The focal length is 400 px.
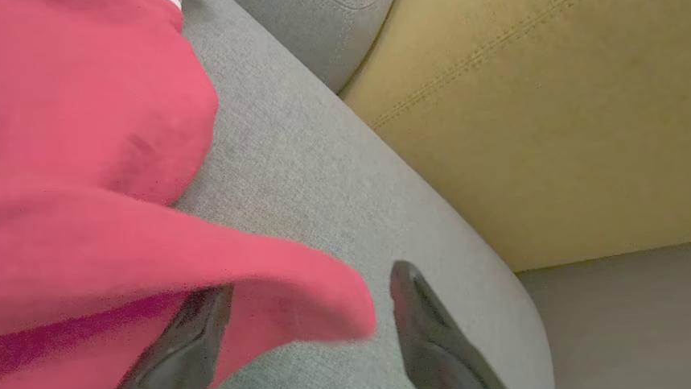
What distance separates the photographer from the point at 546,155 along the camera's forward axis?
0.349 m

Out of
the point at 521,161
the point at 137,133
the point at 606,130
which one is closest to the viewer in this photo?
the point at 137,133

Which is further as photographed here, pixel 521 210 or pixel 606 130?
pixel 521 210

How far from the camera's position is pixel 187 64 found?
0.553 feet

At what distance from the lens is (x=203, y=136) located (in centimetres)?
15.4

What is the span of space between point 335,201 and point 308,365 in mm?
96

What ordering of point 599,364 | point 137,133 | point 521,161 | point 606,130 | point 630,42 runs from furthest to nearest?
point 599,364 → point 521,161 → point 606,130 → point 630,42 → point 137,133

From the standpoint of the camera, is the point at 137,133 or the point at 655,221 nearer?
the point at 137,133

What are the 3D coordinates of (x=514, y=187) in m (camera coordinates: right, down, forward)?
(0.153, -0.005, 0.382)

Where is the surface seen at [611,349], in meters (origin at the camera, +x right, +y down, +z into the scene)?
(0.279, 0.163, 0.422)

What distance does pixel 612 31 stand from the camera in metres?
0.281

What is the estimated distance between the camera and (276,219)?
19.9 cm

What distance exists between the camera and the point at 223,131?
200 mm

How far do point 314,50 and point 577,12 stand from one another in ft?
0.703

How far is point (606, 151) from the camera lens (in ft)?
1.083

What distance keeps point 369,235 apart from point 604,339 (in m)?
0.346

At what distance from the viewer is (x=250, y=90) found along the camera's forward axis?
0.228 m

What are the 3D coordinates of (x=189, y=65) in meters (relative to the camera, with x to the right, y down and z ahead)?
(-0.066, -0.054, 0.169)

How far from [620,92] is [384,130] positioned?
7.40 inches

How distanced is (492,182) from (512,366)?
0.163 meters

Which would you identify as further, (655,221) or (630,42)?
(655,221)

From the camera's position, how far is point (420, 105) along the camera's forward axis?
382mm

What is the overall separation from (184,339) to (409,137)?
0.343 m
